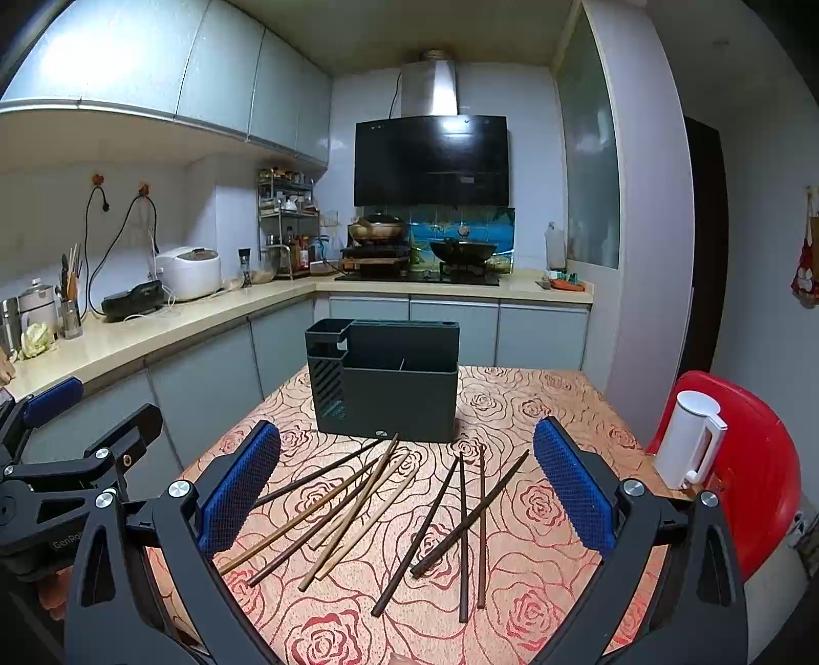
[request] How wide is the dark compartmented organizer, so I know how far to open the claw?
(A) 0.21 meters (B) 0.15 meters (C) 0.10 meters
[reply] A
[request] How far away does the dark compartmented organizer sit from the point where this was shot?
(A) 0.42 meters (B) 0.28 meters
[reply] A
